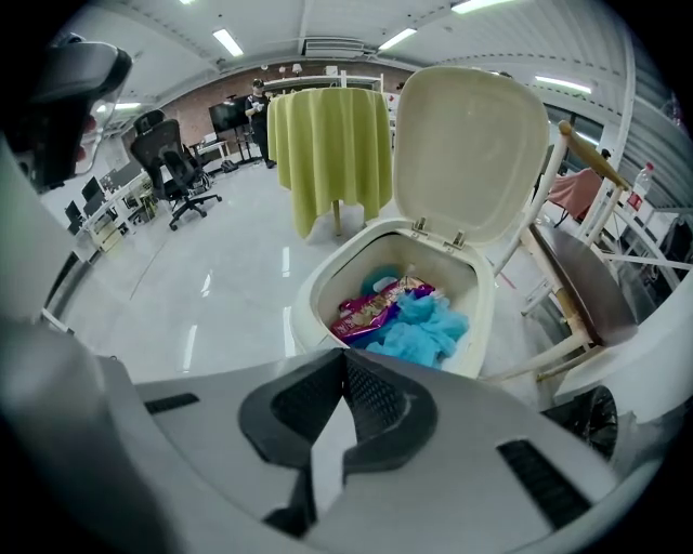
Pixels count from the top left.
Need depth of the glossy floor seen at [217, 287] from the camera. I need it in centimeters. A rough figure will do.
74 centimeters.

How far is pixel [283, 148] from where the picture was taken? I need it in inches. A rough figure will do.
25 inches.

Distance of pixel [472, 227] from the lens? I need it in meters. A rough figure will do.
0.21 meters.

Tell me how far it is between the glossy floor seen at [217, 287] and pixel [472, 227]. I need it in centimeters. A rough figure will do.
103 centimeters.

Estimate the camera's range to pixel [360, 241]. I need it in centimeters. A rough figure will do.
26 centimeters.

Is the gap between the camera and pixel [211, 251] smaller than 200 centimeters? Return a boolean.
True

